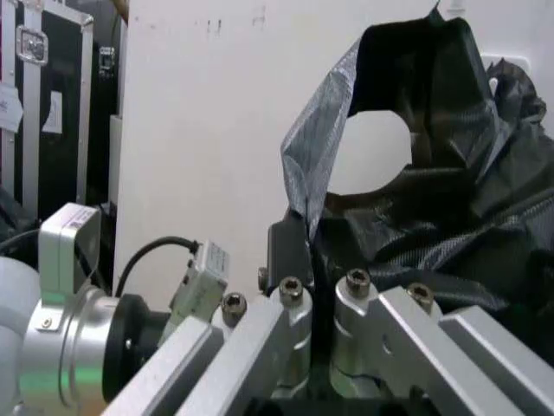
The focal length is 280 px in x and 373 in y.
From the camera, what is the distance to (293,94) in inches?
16.82

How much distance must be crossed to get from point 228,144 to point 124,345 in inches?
13.18

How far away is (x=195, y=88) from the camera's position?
55.8 centimetres

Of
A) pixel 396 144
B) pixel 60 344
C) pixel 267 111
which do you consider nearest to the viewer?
pixel 60 344

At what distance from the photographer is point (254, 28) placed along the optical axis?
46.7 cm

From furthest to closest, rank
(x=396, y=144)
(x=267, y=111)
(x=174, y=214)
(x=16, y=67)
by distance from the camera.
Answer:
1. (x=16, y=67)
2. (x=174, y=214)
3. (x=267, y=111)
4. (x=396, y=144)

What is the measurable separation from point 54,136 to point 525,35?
1.236m

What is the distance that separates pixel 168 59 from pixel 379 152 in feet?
1.569

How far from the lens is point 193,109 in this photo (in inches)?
22.09

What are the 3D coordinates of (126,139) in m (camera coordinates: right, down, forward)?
(-0.373, -0.138, 0.711)

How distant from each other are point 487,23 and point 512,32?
0.023 metres

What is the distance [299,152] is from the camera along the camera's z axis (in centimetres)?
12.6

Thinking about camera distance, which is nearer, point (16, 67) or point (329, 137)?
point (329, 137)

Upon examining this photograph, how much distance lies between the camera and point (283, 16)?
1.425 ft

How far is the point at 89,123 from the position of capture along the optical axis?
1.042m

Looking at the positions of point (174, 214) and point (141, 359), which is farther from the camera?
point (174, 214)

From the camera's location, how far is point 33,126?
36.57 inches

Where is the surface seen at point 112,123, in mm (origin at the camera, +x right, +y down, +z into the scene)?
(-641, -264, 1108)

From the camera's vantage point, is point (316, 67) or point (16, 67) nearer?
point (316, 67)

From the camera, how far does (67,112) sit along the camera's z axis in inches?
38.81

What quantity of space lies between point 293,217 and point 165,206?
563 mm

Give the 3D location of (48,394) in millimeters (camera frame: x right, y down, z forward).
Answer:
(-178, 108, 221)

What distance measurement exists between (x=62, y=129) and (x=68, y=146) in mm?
46
